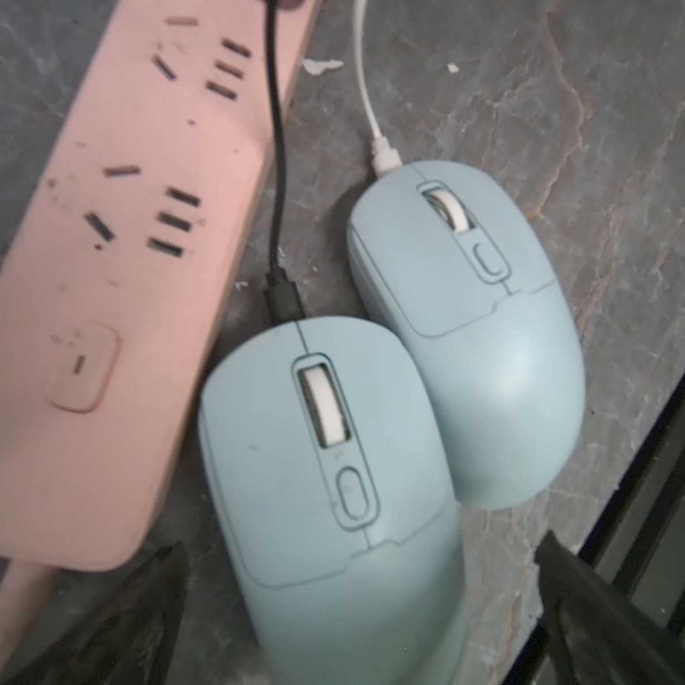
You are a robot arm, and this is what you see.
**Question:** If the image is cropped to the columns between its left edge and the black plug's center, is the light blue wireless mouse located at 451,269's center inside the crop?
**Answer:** No

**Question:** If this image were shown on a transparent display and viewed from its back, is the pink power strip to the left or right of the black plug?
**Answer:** Right

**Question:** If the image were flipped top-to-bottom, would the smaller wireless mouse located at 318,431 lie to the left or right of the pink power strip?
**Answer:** Right

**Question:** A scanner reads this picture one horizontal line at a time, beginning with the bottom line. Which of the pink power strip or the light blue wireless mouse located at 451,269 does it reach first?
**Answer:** The pink power strip

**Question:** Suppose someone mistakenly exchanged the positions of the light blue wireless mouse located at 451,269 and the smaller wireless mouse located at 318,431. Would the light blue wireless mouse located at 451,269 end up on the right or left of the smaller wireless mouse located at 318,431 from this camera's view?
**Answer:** Left

